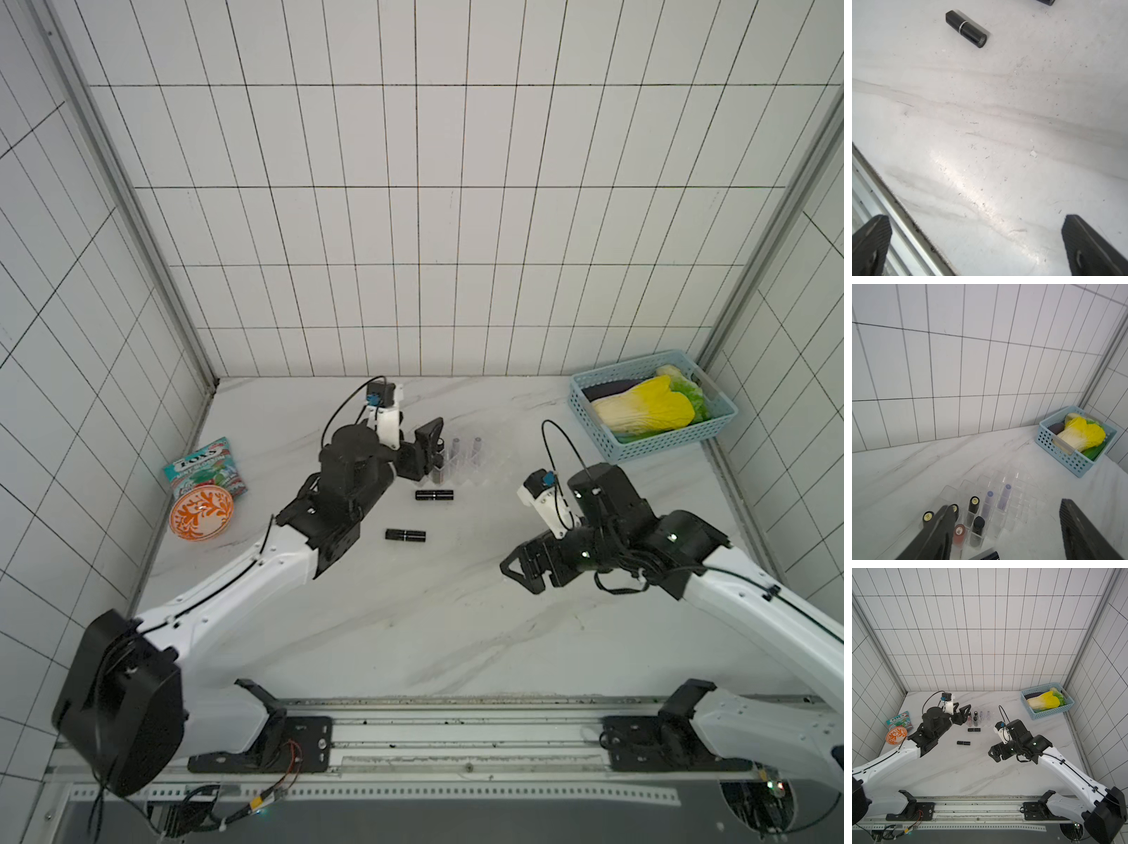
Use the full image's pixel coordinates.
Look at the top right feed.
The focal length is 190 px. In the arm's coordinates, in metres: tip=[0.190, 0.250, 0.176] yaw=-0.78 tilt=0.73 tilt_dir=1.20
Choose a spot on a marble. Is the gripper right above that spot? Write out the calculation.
Marble: pixel (961, 76)
Going straight down, the gripper lands at: (1019, 183)
Error right in the picture ≈ -0.083 m
Error up in the picture ≈ 0.145 m
Picture right, in the arm's axes = (cos(yaw), sin(yaw)) = (cos(-0.78), sin(-0.78)) = (0.711, -0.703)
Picture up, in the arm's axes = (-sin(yaw), cos(yaw)) = (0.703, 0.711)
Move = error right × picture right + error up × picture up = -0.083 × (0.711, -0.703) + 0.145 × (0.703, 0.711) = (0.043, 0.161) m
Target = tip + move = (0.190, 0.250) + (0.043, 0.161) = (0.233, 0.411) m
Length of the move = √(0.043² + 0.161²) = 0.167 m
Lined up (within 0.02 m)? 0.167 ≥ 0.02, so no
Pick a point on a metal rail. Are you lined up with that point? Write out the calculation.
Metal rail: pixel (880, 196)
Going straight down, the gripper lands at: (1019, 183)
Error right in the picture ≈ -0.234 m
Error up in the picture ≈ -0.031 m
Picture right, in the arm's axes = (cos(yaw), sin(yaw)) = (cos(-0.78), sin(-0.78)) = (0.711, -0.703)
Picture up, in the arm's axes = (-sin(yaw), cos(yaw)) = (0.703, 0.711)
Move = error right × picture right + error up × picture up = -0.234 × (0.711, -0.703) + (-0.031) × (0.703, 0.711) = (-0.188, 0.142) m
Target = tip + move = (0.190, 0.250) + (-0.188, 0.142) = (0.002, 0.392) m
Length of the move = √((-0.188)² + 0.142²) = 0.236 m
Lined up (within 0.02 m)? 0.236 ≥ 0.02, so no
